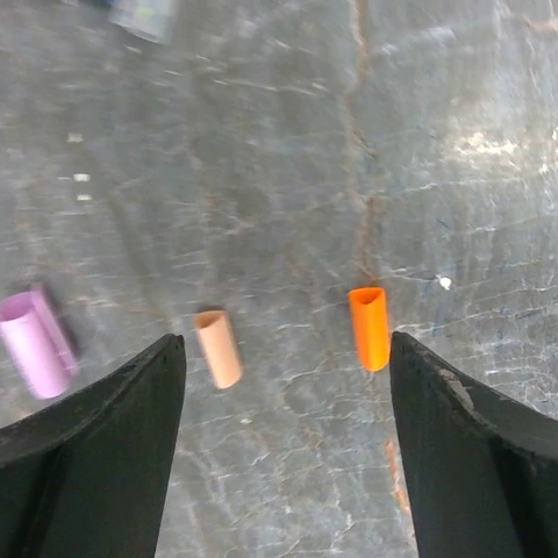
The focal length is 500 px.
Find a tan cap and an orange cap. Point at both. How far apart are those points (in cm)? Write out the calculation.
Tan cap: at (217, 349), depth ≈ 19.1 cm
Orange cap: at (369, 327), depth ≈ 18.1 cm
Difference across the image ≈ 5.7 cm
Depth difference = 19.1 - 18.1 = 1.0 cm
Distance = sqrt(difference across the image^2 + depth difference^2) = sqrt(5.7^2 + 1.0^2) = 5.8 cm
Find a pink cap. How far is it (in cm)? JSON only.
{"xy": [34, 344], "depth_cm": 18.8}
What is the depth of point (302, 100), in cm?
15.2
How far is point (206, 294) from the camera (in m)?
0.191
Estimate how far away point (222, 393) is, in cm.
21.6
